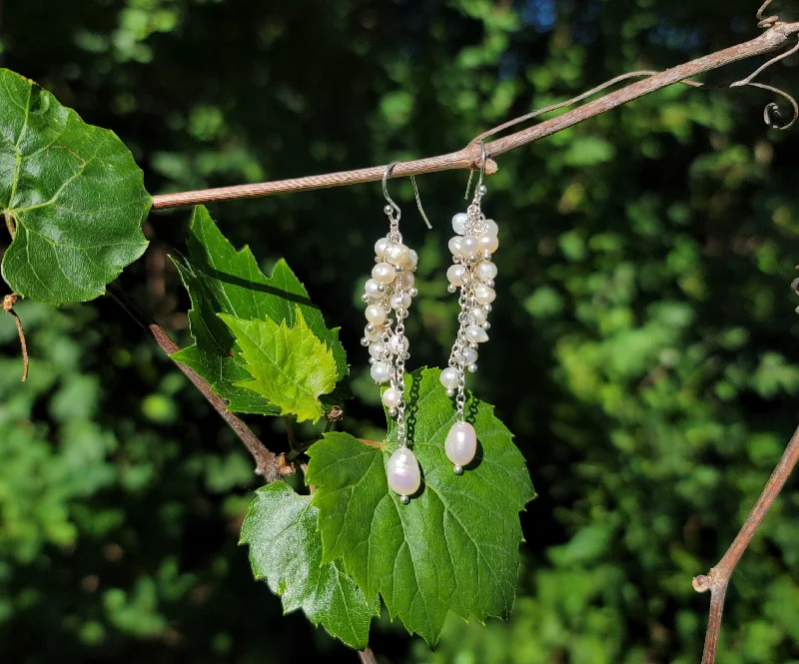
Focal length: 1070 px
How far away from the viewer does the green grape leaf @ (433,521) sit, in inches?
9.3
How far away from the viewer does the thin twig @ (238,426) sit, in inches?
9.5
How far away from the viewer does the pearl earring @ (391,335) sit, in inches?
9.9
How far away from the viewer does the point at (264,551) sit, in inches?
9.3
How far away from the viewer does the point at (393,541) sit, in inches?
9.2
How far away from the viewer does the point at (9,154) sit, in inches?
8.6
